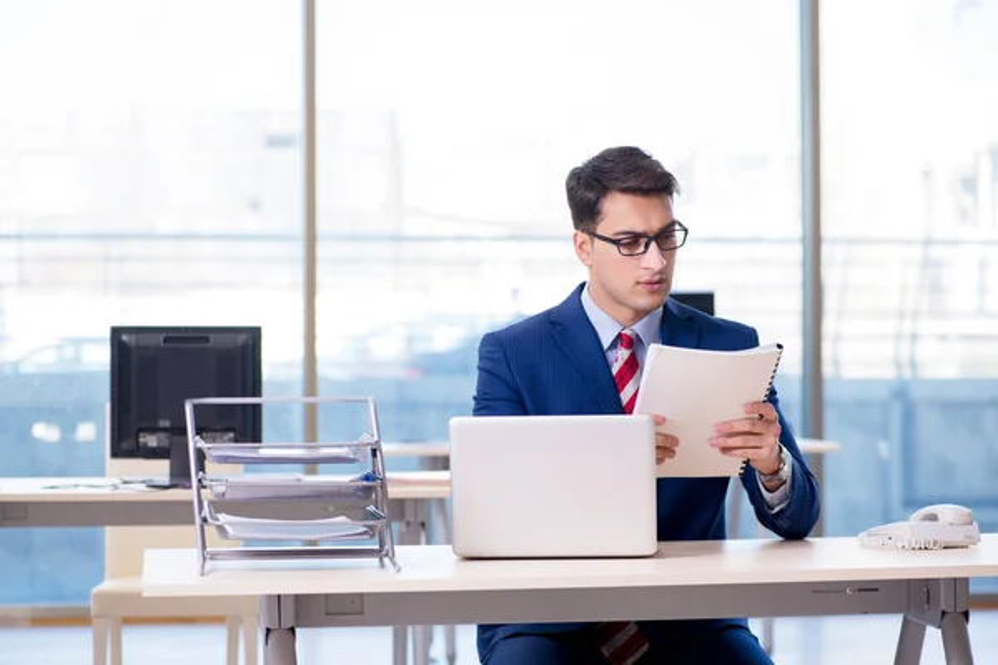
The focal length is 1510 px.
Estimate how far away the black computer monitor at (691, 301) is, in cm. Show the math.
Edge pixels: (670, 296), (714, 296)
Real span ≈ 14.0 cm
Span in pixels = 714 − 670 = 44 px
Distance = focal length × real span / span in pixels = 1510 × 14.0 / 44 = 480.5 cm
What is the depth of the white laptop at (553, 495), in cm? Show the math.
Edge pixels: (450, 486), (656, 486)
Real span ≈ 30.1 cm
Span in pixels = 656 − 450 = 206 px
Distance = focal length × real span / span in pixels = 1510 × 30.1 / 206 = 220.6 cm
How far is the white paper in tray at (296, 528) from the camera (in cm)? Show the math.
Edge pixels: (223, 528), (375, 531)
Real span ≈ 22.2 cm
Span in pixels = √((375 − 223)² + (531 − 528)²) = 152 px
Distance = focal length × real span / span in pixels = 1510 × 22.2 / 152 = 220.5 cm
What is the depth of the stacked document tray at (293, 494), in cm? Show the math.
Edge pixels: (189, 484), (386, 484)
Real span ≈ 29.4 cm
Span in pixels = 386 − 189 = 197 px
Distance = focal length × real span / span in pixels = 1510 × 29.4 / 197 = 225.4 cm
